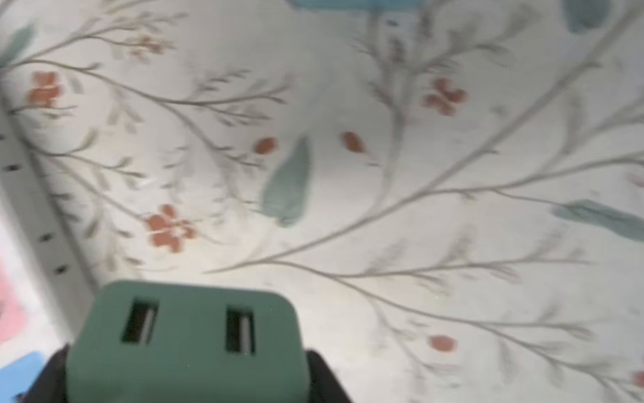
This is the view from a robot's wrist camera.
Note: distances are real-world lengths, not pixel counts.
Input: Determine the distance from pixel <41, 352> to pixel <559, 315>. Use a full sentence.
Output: The actual distance between pixel <41, 352> and pixel <559, 315> is close to 176 mm.
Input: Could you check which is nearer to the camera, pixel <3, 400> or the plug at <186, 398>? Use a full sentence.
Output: Between pixel <3, 400> and the plug at <186, 398>, the lens is nearest to the plug at <186, 398>.
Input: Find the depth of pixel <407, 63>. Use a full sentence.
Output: Relative to the camera, pixel <407, 63> sits at a depth of 171 mm.
